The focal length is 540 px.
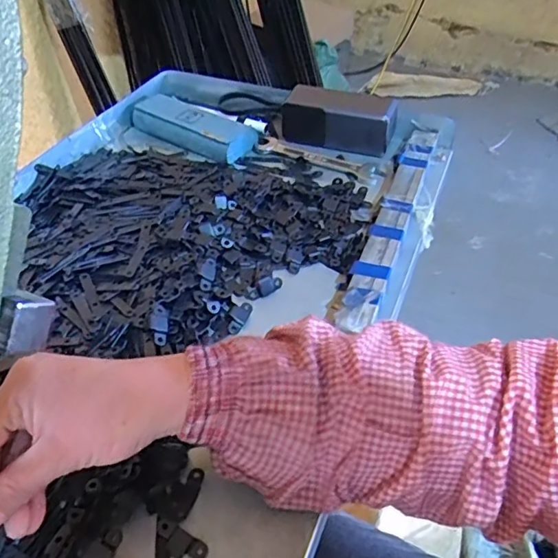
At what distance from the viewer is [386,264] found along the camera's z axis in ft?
1.577

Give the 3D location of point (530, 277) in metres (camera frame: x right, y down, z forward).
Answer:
(0.783, -0.003, 1.692)

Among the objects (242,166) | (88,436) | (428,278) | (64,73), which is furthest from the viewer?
(428,278)

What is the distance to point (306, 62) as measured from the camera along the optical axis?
176.6 centimetres

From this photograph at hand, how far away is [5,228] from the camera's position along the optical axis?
18.9 cm

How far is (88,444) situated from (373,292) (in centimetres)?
25.4

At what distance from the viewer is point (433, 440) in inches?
12.58

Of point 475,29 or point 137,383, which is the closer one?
point 137,383

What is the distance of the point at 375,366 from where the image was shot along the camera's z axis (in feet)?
1.109

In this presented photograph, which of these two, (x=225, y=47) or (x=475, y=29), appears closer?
(x=225, y=47)

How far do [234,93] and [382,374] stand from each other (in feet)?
1.616

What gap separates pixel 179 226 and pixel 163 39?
4.185 ft

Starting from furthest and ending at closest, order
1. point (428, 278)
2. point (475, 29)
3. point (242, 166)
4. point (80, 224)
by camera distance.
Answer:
point (475, 29), point (428, 278), point (242, 166), point (80, 224)

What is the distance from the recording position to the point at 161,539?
329mm

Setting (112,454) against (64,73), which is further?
(64,73)

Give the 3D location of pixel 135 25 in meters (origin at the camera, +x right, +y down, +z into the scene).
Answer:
(-0.419, -0.741, 1.592)

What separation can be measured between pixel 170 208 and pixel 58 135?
1.147 meters

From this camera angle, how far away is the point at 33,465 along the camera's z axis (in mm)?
284

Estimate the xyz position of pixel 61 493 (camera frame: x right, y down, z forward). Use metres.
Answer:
(-0.135, 0.133, 0.338)

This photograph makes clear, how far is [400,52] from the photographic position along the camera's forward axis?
8.099 ft

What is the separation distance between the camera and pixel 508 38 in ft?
8.106

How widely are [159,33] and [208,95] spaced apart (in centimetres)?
100.2

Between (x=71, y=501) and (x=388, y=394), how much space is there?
206mm
